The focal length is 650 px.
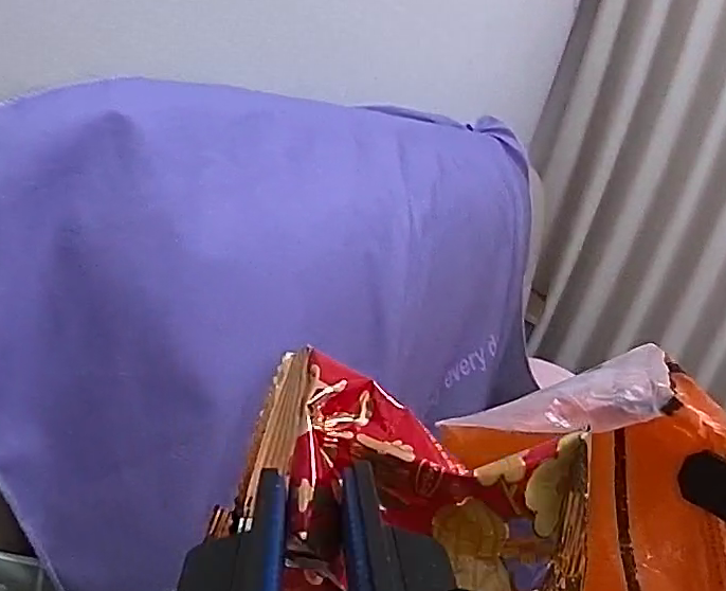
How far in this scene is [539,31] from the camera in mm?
1363

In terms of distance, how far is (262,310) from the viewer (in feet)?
1.096

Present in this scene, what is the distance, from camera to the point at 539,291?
2.051 meters

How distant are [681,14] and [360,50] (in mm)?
1594

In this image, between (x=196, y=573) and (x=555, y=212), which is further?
(x=555, y=212)

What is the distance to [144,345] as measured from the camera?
28.8 cm

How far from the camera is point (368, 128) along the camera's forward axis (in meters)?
0.554

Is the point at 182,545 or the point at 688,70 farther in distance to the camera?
the point at 688,70

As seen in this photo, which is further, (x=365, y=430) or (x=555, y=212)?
(x=555, y=212)

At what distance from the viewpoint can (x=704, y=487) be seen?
7.57 inches

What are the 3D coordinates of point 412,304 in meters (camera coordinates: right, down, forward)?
(0.038, 0.007, 0.508)

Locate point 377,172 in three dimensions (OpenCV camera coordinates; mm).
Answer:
(12, -96, 506)

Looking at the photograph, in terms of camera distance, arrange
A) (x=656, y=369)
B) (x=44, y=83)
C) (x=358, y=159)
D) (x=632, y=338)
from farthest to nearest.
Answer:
1. (x=632, y=338)
2. (x=358, y=159)
3. (x=44, y=83)
4. (x=656, y=369)

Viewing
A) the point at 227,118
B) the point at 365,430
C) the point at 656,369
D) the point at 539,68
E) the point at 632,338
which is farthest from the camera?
the point at 632,338

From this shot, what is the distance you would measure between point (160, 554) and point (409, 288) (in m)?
0.273

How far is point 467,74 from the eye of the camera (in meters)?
0.975

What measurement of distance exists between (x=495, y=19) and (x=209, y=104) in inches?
31.08

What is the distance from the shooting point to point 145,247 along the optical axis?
0.942ft

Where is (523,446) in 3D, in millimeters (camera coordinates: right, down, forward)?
(50, 46, 193)

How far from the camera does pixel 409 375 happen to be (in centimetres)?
55.0

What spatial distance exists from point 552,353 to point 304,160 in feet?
5.924

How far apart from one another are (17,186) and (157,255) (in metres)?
0.073

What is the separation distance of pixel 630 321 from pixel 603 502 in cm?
191.2
